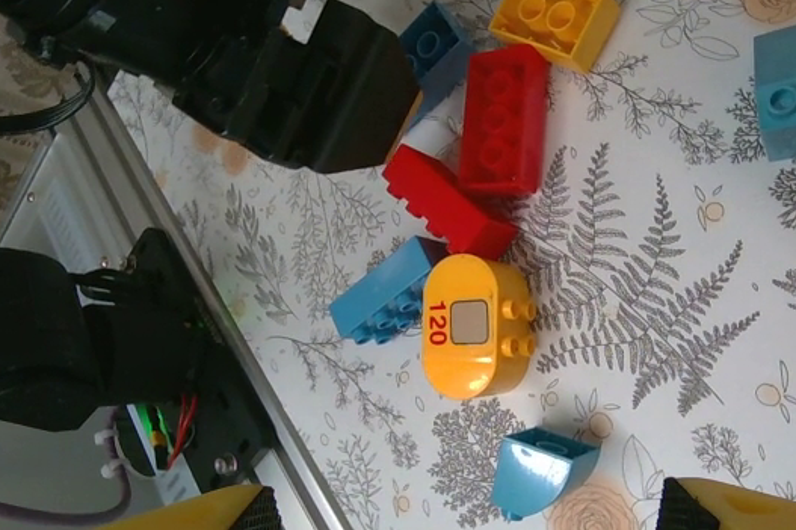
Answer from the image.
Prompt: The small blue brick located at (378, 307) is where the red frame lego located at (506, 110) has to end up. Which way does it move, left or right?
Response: Left

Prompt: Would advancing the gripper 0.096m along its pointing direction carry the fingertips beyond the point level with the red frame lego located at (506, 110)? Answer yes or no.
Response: No

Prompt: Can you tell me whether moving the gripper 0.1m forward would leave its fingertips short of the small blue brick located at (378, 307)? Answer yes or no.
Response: Yes

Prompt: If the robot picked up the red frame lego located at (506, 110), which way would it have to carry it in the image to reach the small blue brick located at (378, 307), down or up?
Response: Down

